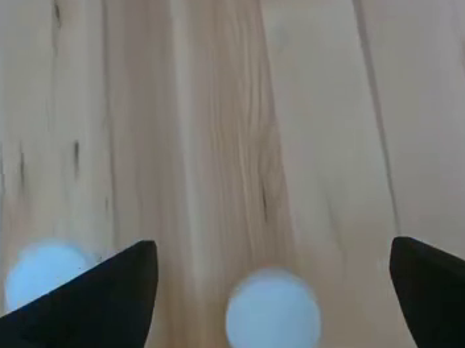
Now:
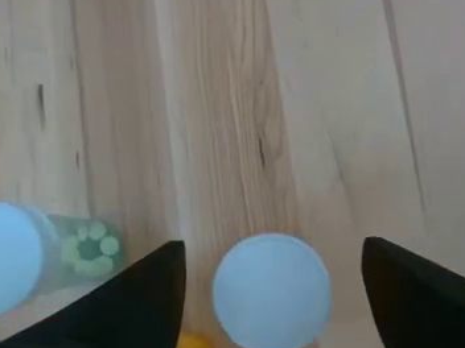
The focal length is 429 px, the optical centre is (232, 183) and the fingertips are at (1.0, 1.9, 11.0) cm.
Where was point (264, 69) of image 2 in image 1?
[268, 131]
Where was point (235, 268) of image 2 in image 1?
[243, 299]
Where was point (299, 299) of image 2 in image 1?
[295, 323]
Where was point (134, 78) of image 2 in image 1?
[156, 137]
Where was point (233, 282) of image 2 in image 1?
[240, 311]
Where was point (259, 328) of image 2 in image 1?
[263, 345]
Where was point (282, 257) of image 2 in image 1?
[282, 290]
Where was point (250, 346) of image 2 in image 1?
out of view
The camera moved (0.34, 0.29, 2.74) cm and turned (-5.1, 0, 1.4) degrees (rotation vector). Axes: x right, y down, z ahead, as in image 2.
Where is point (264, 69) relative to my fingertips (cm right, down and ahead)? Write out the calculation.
In image 1: (268, 131)
Lens distortion: small
With the camera's turn undone = (268, 131) rotated by (5.1, 0, -1.4) degrees = (267, 91)
Parallax in y = 91 - 69 = 22 px
Pixels from centre = 91 - 183 = -92 px
Depth = (focal length * move down - pixels from centre * move ahead) / parallax = (429 * 0.29 - (-92) * 2.74) / 22 = (124.41 - (-252.08)) / 22 = 376.49 / 22 = 17.1 cm
Right of the camera = (x - centre x) * depth / focal length = (264 - 232) * 17.1 / 429 = 1.3 cm
Down from the camera = (y - centre y) * depth / focal length = (69 - 183) * 17.1 / 429 = -4.5 cm
Offset = (right, down, depth) - fingertips = (1.3, -4.5, 17.1) - (1.0, 1.9, 11.0) = (0.3, -6.4, 6.1) cm
Between the fingers? no
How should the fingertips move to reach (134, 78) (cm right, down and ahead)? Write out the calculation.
In image 1: (156, 137)
Lens distortion: small
With the camera's turn undone = (156, 137) rotated by (5.1, 0, -1.4) degrees = (153, 100)
Parallax in y = 100 - 78 = 22 px
Pixels from centre = 100 - 183 = -83 px
Depth = (focal length * move down - pixels from centre * move ahead) / parallax = (429 * 0.29 - (-83) * 2.74) / 22 = (124.41 - (-227.42)) / 22 = 351.83 / 22 = 16.0 cm
Right of the camera = (x - centre x) * depth / focal length = (134 - 232) * 16.0 / 429 = -3.7 cm
Down from the camera = (y - centre y) * depth / focal length = (78 - 183) * 16.0 / 429 = -3.9 cm
Offset = (right, down, depth) - fingertips = (-3.7, -3.9, 16.0) - (1.0, 1.9, 11.0) = (-4.7, -5.8, 5.0) cm
Between the fingers? no
